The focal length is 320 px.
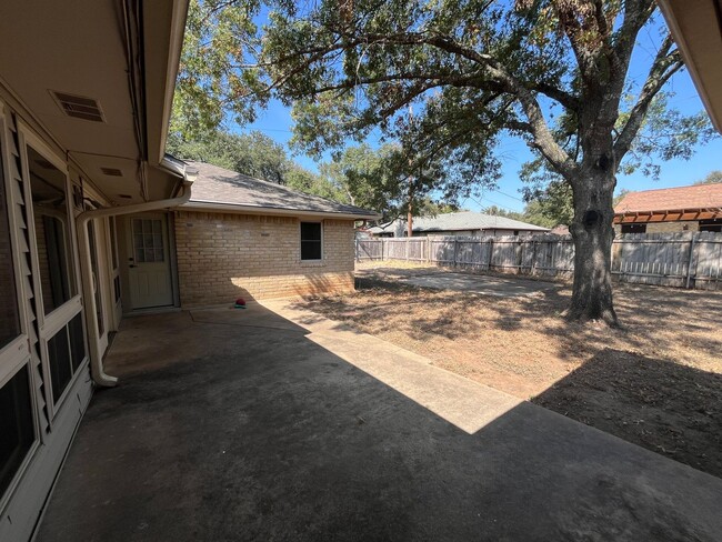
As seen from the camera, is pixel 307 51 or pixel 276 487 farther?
pixel 307 51

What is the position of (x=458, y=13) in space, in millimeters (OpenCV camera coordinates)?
(1718, -4545, 5590)

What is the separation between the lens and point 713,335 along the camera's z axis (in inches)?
208

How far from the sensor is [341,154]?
9.12 metres

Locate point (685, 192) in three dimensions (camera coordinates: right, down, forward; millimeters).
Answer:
(17336, -4179, 16875)

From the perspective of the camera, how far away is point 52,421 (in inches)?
88.9

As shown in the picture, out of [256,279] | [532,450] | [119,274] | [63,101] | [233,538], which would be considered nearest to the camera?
[233,538]

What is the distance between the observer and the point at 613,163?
5.68m

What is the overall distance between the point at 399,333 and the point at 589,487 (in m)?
3.59

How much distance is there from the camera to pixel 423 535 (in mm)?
1709

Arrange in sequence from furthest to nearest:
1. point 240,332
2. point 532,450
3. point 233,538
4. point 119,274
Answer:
1. point 119,274
2. point 240,332
3. point 532,450
4. point 233,538

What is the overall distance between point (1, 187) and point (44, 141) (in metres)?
1.12

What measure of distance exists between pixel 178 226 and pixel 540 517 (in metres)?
7.80

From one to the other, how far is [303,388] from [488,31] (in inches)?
278

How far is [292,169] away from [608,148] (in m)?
28.6

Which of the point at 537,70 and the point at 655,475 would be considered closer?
the point at 655,475

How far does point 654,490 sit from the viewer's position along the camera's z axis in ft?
6.62

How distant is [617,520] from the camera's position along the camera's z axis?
1796 mm

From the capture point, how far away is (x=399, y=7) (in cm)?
557

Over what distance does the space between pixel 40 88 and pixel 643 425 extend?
16.8 feet

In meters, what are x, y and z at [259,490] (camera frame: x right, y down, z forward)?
(-0.65, 1.40, 2.02)

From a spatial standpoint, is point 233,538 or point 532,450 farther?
point 532,450

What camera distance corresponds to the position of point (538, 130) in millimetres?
6137
